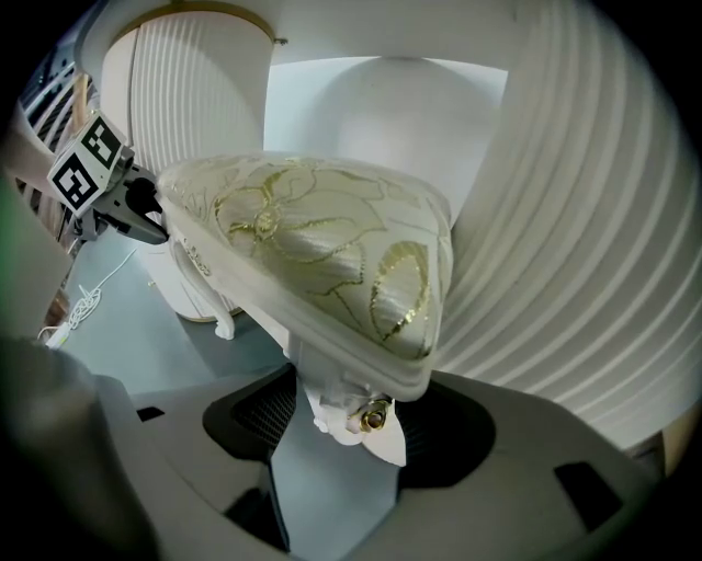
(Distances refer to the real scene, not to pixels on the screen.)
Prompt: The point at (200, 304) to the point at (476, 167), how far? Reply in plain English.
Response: From the point at (200, 304) to the point at (476, 167) it is 781mm.

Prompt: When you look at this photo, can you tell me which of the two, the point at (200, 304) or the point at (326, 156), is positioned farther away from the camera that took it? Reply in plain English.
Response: Between the point at (200, 304) and the point at (326, 156), the one lying at greater depth is the point at (326, 156).

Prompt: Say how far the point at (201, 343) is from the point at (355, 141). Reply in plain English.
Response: distance from the point at (201, 343) to the point at (355, 141) is roughly 720mm

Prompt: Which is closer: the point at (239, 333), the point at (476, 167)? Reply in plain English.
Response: In the depth comparison of the point at (239, 333) and the point at (476, 167), the closer one is the point at (476, 167).

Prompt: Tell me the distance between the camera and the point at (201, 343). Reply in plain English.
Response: The point at (201, 343) has a depth from the camera of 357mm.

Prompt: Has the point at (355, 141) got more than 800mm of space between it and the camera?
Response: no

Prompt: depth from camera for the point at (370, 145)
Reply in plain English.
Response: The distance between the lens and the point at (370, 145) is 386mm.

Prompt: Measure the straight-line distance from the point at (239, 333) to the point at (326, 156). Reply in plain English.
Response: The vector from the point at (239, 333) to the point at (326, 156) has a length of 602mm.

